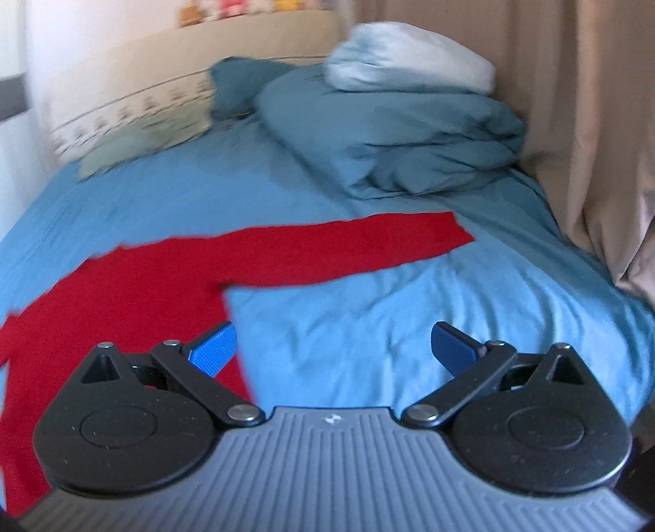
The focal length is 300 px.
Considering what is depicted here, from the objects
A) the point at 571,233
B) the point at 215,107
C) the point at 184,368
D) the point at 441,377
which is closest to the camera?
the point at 184,368

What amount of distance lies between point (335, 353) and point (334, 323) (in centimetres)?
4.2

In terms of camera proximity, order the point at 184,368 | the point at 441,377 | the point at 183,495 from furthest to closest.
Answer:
1. the point at 441,377
2. the point at 184,368
3. the point at 183,495

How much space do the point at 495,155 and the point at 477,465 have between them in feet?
2.039

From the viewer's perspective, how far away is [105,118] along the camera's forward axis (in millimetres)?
1072

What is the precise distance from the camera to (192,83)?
3.871 feet

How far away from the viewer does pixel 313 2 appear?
1179mm

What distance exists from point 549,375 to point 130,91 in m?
1.704

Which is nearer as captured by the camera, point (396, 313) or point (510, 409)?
point (510, 409)

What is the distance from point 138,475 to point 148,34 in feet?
5.801

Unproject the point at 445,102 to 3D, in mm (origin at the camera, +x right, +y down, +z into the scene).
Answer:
(203, -292, 470)

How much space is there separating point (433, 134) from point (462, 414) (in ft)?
1.729

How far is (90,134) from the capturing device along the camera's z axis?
106.9cm

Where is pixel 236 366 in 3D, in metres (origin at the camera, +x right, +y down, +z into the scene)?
(-0.111, 0.119, 0.322)

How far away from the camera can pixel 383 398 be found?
274 millimetres

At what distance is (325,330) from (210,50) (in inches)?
58.79

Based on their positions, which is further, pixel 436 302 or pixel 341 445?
pixel 436 302

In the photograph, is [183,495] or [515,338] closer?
[183,495]

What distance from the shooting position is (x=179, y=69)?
112.0 centimetres

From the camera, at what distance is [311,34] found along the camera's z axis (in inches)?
49.27

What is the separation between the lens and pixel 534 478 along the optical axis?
1.35 inches

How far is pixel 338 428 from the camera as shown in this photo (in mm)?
55

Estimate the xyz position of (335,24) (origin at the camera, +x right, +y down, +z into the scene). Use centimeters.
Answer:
(0.9, -126.8, 125.0)
